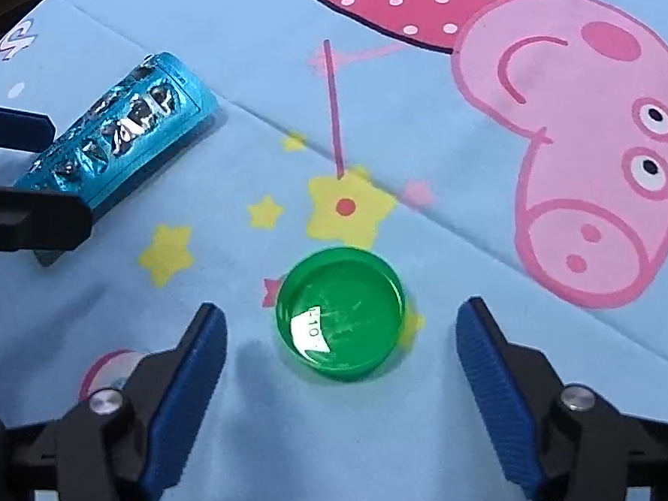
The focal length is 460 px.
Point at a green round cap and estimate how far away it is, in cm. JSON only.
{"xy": [340, 307], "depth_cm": 13.2}
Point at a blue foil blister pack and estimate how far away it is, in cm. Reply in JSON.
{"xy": [161, 104], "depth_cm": 17.7}
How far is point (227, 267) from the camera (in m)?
0.149
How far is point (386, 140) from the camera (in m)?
0.168
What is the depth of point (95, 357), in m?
0.137
